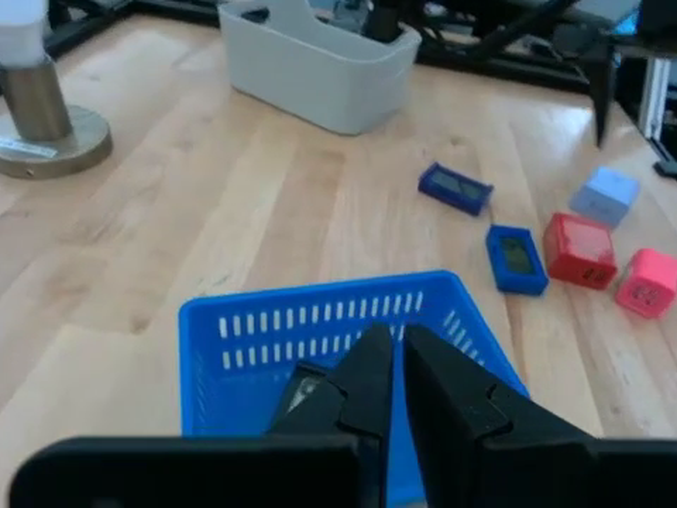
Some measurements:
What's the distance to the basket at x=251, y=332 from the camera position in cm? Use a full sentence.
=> The basket at x=251, y=332 is at a depth of 24.6 centimetres.
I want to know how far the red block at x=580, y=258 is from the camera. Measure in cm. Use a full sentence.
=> The distance between the lens and the red block at x=580, y=258 is 34.6 centimetres.
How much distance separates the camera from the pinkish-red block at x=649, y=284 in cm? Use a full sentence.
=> The pinkish-red block at x=649, y=284 has a depth from the camera of 33.0 centimetres.
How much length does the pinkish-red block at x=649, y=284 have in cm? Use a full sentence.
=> Lengthwise, the pinkish-red block at x=649, y=284 comes in at around 5.0 centimetres.
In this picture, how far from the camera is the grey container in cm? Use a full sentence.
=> From where the picture was taken, the grey container is about 45.2 centimetres away.
